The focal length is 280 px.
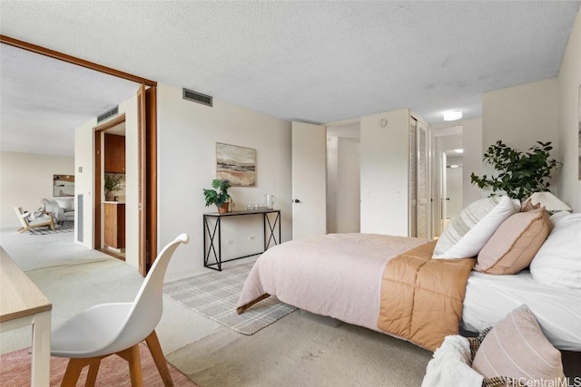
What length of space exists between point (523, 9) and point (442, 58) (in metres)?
0.76

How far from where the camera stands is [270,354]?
1.79 meters

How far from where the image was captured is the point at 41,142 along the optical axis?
7.19 metres

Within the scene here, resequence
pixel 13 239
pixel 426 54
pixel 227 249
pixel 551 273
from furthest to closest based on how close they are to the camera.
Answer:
pixel 13 239, pixel 227 249, pixel 426 54, pixel 551 273

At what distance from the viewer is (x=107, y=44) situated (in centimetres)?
252

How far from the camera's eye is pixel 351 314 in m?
1.79

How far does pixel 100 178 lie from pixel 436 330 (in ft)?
19.0

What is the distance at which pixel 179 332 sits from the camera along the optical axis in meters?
2.09

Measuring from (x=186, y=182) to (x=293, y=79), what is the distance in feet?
6.34

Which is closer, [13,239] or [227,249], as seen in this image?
[227,249]

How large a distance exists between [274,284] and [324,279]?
0.48m

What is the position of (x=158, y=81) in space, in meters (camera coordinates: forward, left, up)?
(3.38, 1.61, 1.37)

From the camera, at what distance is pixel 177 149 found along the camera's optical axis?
364cm

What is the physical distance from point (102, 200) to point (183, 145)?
2.69 meters

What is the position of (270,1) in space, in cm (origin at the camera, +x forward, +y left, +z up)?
(196, 14, 136)

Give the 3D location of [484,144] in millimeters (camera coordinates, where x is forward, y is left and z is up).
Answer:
(3770, -2631, 665)

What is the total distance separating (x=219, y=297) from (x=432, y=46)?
3.13 metres

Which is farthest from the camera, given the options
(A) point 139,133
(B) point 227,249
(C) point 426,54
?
(B) point 227,249

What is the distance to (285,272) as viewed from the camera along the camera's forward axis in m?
2.15

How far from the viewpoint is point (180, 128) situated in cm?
367

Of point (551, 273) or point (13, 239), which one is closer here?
point (551, 273)

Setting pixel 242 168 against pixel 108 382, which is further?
pixel 242 168

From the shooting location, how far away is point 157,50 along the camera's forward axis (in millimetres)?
2629
